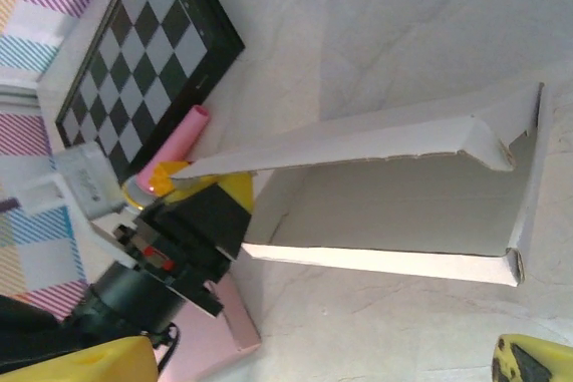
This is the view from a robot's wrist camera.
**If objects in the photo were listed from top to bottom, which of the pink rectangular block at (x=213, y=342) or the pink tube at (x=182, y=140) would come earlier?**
The pink tube

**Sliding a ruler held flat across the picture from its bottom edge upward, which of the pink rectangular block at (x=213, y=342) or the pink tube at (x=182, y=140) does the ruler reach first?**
The pink rectangular block

